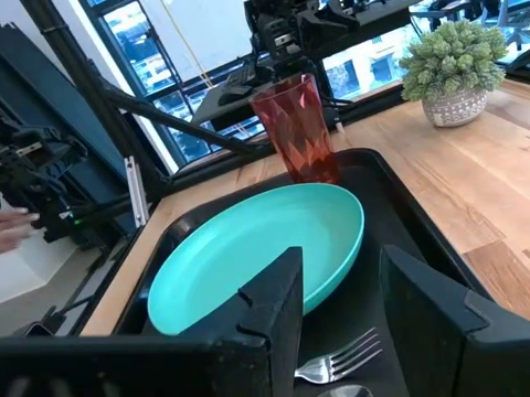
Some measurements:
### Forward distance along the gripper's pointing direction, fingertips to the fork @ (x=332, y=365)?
11.9 cm

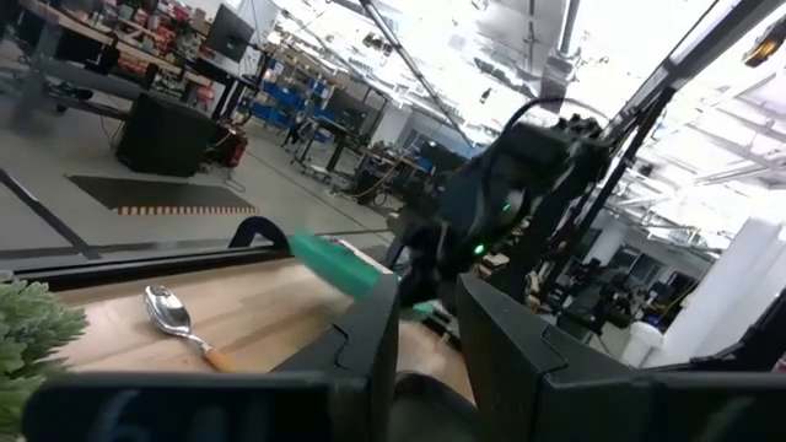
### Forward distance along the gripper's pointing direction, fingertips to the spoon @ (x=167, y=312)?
25.1 cm

